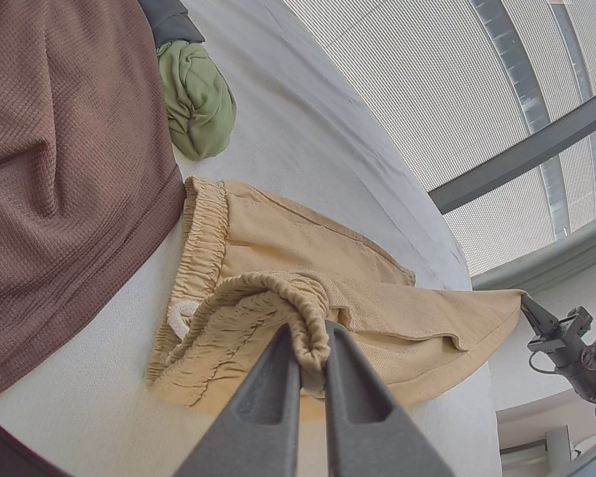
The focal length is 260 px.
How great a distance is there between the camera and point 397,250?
531 mm

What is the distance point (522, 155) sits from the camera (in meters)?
1.04

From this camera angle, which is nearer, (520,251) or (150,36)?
(150,36)

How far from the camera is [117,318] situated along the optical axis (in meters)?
0.15

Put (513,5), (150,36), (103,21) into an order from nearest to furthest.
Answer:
(103,21)
(150,36)
(513,5)

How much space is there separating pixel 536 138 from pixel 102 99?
1728 mm

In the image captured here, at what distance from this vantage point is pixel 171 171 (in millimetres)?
198

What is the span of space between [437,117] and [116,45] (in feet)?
4.43

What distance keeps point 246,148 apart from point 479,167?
4.827 ft

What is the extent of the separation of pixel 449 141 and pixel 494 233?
703 millimetres

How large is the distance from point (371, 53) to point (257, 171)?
1046 millimetres

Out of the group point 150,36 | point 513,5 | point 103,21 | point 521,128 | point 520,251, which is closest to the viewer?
point 103,21

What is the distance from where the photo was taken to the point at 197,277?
0.16 metres

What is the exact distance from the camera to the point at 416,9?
0.75m

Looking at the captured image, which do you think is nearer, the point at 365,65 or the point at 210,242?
the point at 210,242

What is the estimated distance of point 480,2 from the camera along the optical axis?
65.2cm

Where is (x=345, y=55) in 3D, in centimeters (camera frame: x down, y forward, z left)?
(-81.6, 95.9, -21.5)

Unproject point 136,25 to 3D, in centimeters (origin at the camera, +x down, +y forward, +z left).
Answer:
(-17.6, 15.1, 14.4)

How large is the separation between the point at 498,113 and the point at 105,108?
1.54 meters

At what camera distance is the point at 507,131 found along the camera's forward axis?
1.05 metres

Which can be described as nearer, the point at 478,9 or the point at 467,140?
the point at 478,9

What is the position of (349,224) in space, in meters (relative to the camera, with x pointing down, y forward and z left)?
(-0.021, 0.411, -0.084)

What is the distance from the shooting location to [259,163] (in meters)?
0.30
